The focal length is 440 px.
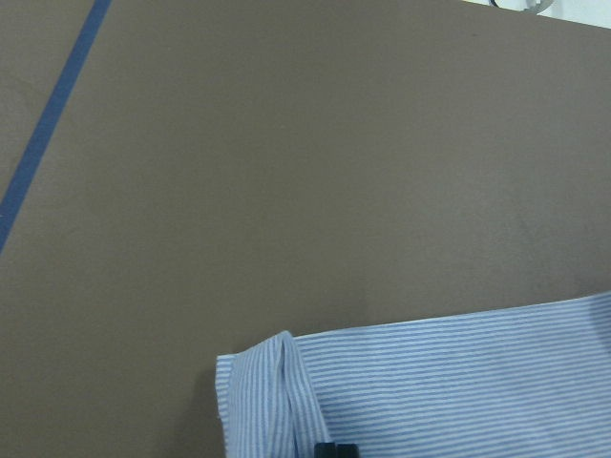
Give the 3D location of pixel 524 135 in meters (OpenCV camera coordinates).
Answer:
(0.149, -0.066, 0.302)

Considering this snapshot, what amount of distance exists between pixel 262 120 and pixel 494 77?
0.176 m

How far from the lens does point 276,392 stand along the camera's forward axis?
0.175m

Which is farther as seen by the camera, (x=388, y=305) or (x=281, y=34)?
(x=281, y=34)

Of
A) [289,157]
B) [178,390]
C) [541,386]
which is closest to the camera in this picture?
[178,390]

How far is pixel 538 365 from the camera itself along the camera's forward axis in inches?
8.98

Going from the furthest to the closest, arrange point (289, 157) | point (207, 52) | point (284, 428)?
1. point (207, 52)
2. point (289, 157)
3. point (284, 428)

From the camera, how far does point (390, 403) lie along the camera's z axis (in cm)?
20.7

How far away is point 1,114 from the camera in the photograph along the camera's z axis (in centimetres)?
25.0

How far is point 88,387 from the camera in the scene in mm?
194

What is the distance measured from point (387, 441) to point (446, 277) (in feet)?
0.303

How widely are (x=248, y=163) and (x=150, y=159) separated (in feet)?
0.180

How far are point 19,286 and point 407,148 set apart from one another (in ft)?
0.743

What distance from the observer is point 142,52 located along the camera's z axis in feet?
0.935

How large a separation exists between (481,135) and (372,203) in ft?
0.325

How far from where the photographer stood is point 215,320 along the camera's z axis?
0.216m

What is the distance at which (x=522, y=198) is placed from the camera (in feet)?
0.908

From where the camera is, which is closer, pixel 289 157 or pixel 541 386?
pixel 541 386

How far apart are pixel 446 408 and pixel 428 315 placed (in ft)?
0.151

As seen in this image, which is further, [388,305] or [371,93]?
[371,93]

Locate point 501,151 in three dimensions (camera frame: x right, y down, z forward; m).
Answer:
(0.129, -0.053, 0.292)

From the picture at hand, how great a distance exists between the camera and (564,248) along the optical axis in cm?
26.5

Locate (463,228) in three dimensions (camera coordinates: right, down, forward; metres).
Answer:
(0.092, -0.002, 0.260)
